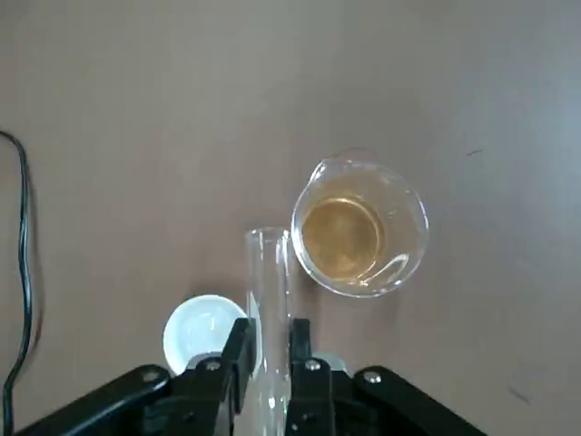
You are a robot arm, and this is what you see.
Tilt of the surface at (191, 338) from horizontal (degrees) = 3
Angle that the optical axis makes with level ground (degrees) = 82
